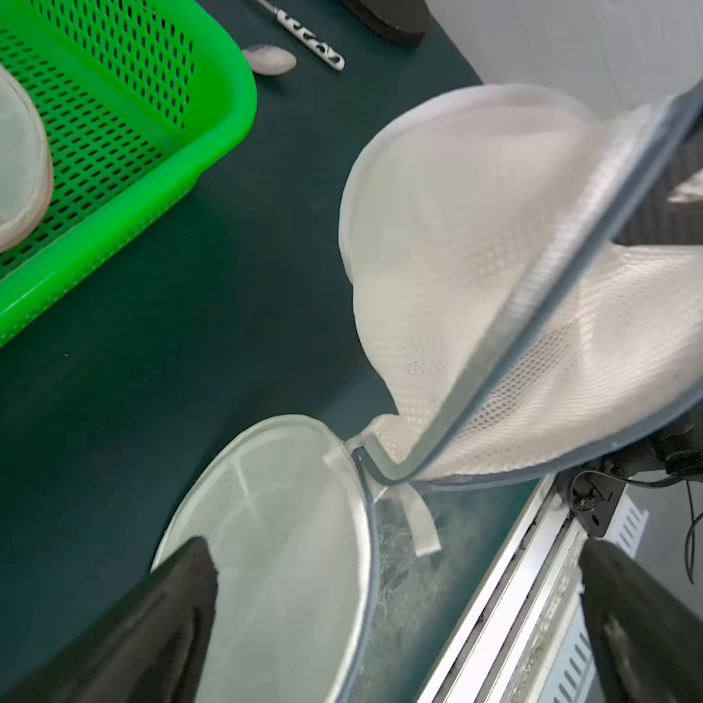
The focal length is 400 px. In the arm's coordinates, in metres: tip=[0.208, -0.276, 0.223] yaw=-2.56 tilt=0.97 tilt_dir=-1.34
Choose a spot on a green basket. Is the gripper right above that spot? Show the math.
Green basket: pixel (134, 74)
Going straight down, the gripper lands at: (257, 539)
Gap right in the image ≈ -0.140 m
Gap up in the image ≈ 0.303 m
Image right, in the arm's axes = (cos(yaw), sin(yaw)) = (cos(-2.56), sin(-2.56)) = (-0.836, -0.549)
Image up, in the arm's axes = (-sin(yaw), cos(yaw)) = (0.549, -0.836)
Move = gap right × image right + gap up × image up = -0.140 × (-0.836, -0.549) + 0.303 × (0.549, -0.836) = (0.283, -0.176) m
Goal = tip + move = (0.208, -0.276) + (0.283, -0.176) = (0.491, -0.452) m
Length of the move = √(0.283² + (-0.176)²) = 0.333 m
Lined up (within 0.02 m)? 0.333 ≥ 0.02, so no
